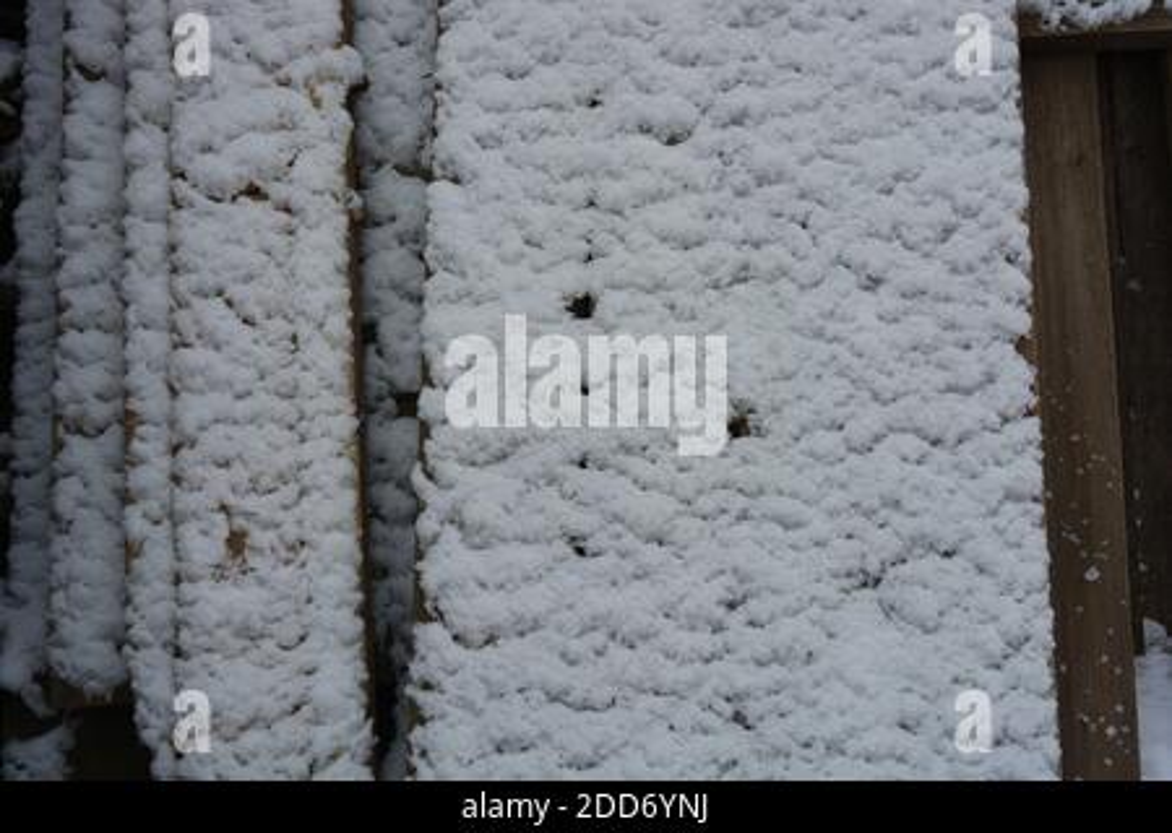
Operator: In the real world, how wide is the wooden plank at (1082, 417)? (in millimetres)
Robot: 89mm
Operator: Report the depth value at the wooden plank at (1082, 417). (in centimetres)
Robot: 156.8cm
